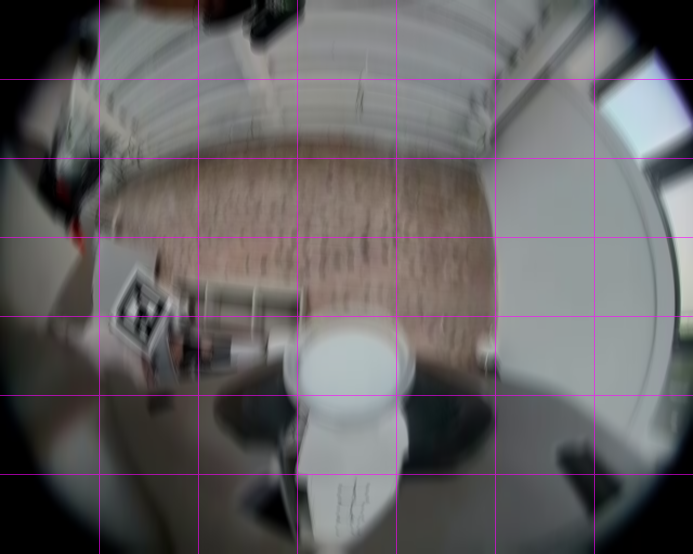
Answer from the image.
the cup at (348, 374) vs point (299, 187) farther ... Point (299, 187).
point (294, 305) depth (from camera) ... 91 centimetres.
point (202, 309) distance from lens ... 85 centimetres.
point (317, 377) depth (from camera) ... 7 centimetres.
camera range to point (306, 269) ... 95 centimetres.
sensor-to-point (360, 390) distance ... 7 centimetres.
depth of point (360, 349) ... 7 centimetres.
